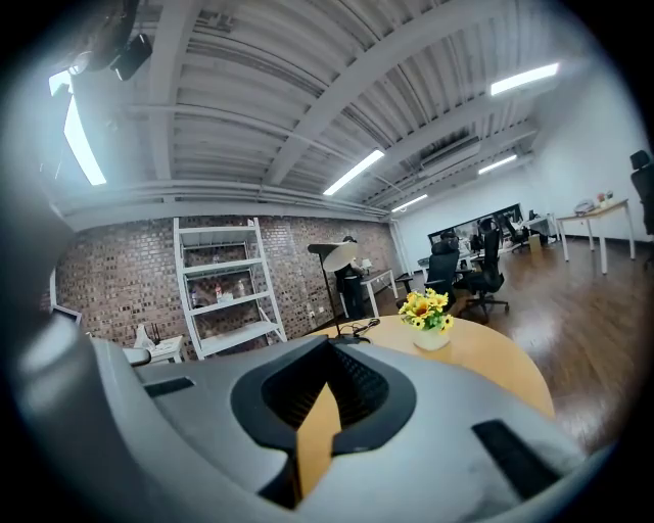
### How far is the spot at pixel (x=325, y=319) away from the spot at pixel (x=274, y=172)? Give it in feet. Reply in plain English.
approx 9.0 ft

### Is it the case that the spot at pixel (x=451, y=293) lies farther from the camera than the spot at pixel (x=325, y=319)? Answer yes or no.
no

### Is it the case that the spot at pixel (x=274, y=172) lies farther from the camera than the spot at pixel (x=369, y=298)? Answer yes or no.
no

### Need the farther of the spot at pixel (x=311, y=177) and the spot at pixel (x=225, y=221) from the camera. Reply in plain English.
the spot at pixel (x=311, y=177)

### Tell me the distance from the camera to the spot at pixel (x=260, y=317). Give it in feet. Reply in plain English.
The spot at pixel (x=260, y=317) sits about 6.9 ft away.

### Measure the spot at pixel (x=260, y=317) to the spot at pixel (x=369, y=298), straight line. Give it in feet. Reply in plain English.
My estimate is 8.7 ft.

